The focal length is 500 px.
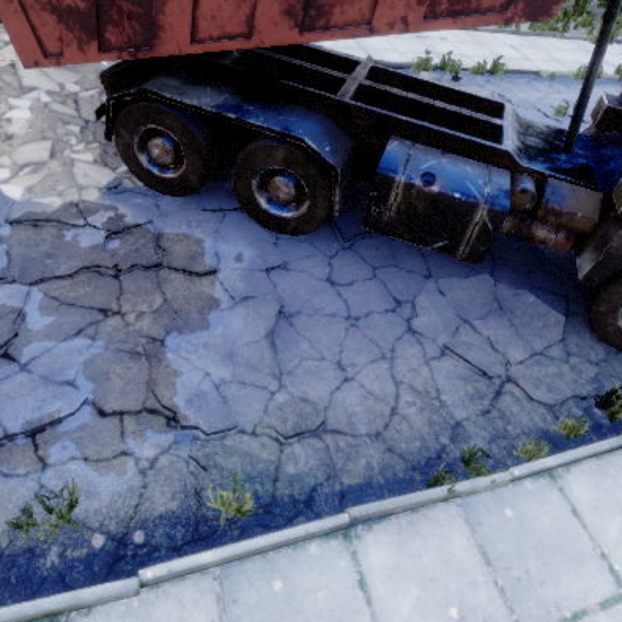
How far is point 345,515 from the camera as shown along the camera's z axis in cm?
409

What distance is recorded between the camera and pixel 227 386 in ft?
15.8

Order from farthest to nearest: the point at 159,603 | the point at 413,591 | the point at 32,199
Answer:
the point at 32,199
the point at 413,591
the point at 159,603

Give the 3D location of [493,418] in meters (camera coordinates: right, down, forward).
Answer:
(1.78, 1.00, 5.04)

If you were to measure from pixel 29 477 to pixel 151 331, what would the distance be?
1.57 metres

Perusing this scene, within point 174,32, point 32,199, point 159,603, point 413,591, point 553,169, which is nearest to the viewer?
point 159,603

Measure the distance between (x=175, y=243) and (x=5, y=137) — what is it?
9.16 ft

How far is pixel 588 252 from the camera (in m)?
5.29

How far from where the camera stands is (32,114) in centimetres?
650

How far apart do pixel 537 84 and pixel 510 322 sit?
8.69m

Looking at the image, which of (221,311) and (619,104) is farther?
(619,104)

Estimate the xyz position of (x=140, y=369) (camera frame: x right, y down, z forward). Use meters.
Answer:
(-1.55, 0.49, 4.79)

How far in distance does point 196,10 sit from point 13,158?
3393mm

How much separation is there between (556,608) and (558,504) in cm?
81

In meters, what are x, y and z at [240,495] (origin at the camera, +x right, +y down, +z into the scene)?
(-0.54, 1.38, 4.15)

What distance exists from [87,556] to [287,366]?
216 cm

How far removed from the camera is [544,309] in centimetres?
608

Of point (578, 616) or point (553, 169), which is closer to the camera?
point (578, 616)

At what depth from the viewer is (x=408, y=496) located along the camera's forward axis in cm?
426

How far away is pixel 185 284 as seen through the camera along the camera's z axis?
5.55 meters

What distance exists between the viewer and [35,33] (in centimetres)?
517

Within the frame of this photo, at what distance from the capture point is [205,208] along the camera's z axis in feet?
21.0

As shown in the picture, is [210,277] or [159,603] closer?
[159,603]
